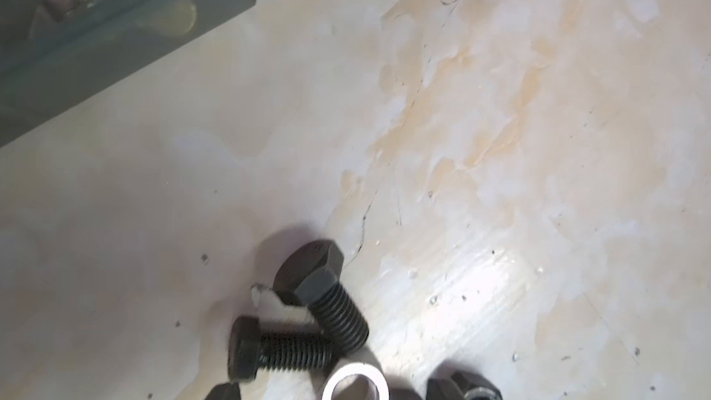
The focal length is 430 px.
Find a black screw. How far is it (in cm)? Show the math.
Pixel: (307, 285)
Endpoints: (290, 255), (366, 321)
Span in pixels = sqrt((366 - 290)**2 + (321 - 255)**2) = 101 px
Physical span ~ 3.3 cm
Depth = focal length * physical span / span in pixels = 430 * 3.3 / 101 = 14.0 cm
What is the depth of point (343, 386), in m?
0.149
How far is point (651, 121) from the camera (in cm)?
17.8
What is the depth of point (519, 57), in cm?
16.8
